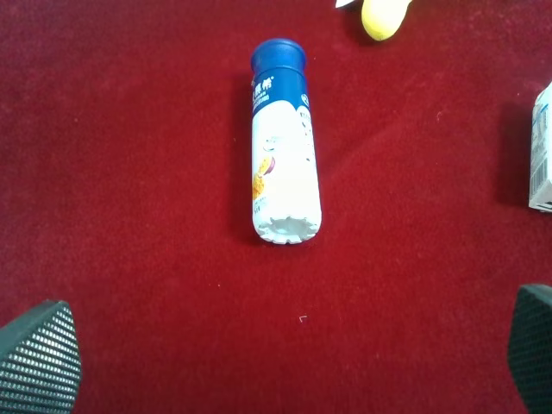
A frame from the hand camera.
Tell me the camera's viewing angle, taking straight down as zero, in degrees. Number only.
32
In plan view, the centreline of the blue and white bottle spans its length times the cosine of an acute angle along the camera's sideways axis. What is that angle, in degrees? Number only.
88
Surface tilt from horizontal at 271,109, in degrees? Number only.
20
